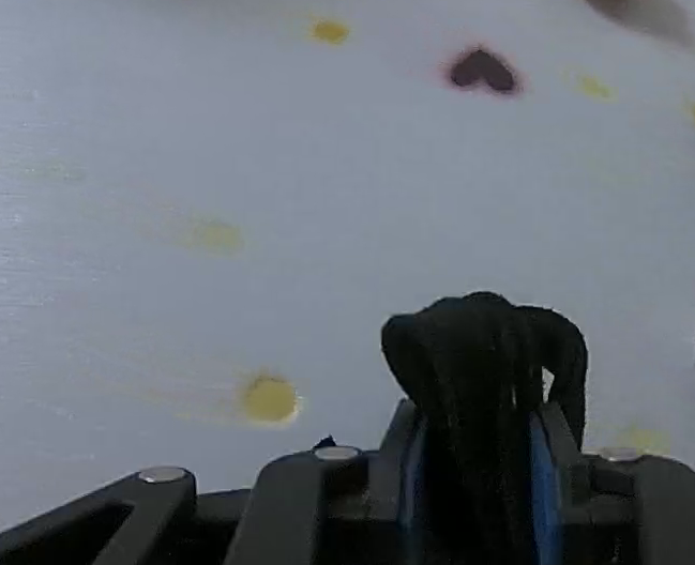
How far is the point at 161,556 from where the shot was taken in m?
0.086

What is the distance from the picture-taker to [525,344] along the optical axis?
0.137 meters

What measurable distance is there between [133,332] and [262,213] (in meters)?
0.057

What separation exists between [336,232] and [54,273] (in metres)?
0.088

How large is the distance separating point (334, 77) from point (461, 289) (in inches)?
3.89

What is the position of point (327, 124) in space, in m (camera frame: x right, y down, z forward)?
(-0.008, -0.054, 0.274)

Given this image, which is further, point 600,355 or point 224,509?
point 600,355

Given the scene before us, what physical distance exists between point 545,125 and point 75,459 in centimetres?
20.2

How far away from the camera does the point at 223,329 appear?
22.5 cm

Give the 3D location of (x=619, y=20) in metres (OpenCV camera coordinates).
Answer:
(0.124, -0.121, 0.341)

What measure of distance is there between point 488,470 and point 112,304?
0.434 feet

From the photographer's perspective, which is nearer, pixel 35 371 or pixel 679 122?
pixel 35 371

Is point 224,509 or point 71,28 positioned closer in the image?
point 224,509

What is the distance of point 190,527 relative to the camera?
0.314ft

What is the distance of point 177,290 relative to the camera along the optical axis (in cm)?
22.9

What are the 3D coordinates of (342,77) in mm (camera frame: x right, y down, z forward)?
(-3, -75, 290)

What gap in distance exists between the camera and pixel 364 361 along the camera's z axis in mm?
225

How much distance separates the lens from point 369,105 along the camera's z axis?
0.283m

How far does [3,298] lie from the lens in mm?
219

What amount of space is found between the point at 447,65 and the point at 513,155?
1.98 inches

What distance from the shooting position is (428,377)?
0.137 meters

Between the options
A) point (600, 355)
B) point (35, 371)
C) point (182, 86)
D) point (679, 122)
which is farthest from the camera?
point (679, 122)

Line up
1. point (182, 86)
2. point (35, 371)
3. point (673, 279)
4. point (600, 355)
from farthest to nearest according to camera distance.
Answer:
point (182, 86), point (673, 279), point (600, 355), point (35, 371)
